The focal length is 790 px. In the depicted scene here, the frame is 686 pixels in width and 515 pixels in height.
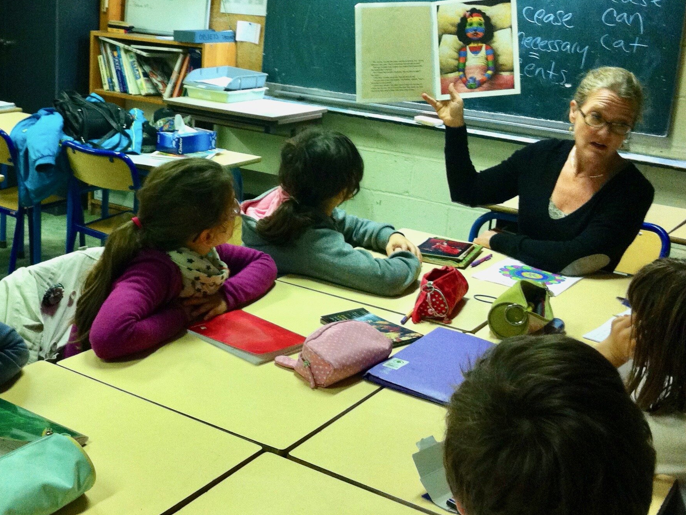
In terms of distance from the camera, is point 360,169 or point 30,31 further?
point 30,31

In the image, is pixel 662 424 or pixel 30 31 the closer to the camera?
pixel 662 424

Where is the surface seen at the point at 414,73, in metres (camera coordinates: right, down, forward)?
(0.22, -0.56, 2.42)

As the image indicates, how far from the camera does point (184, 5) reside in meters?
4.93

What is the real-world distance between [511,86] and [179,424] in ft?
5.03

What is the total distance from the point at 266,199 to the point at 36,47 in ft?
10.8

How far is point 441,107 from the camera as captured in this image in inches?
102

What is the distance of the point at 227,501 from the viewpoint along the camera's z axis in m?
1.16

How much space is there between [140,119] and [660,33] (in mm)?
2438

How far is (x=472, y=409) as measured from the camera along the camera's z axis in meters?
0.83

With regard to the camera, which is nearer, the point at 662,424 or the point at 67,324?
the point at 662,424

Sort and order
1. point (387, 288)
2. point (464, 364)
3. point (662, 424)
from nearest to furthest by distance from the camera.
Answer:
point (662, 424) < point (464, 364) < point (387, 288)

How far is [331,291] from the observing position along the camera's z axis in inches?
84.3

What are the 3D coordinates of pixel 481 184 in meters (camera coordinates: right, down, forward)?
(0.49, -0.26, 2.81)

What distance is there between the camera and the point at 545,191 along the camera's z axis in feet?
8.62

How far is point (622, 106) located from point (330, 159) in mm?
925

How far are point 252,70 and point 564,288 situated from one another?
2942 millimetres

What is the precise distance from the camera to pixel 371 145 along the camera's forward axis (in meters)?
4.44

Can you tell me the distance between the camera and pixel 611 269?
8.32ft

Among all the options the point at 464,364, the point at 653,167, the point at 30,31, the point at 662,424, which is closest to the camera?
the point at 662,424

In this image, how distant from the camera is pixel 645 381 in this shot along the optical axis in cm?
136

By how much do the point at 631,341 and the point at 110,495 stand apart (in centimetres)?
98

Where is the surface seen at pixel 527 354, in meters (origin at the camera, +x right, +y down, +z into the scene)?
(0.19, 0.10, 0.84)
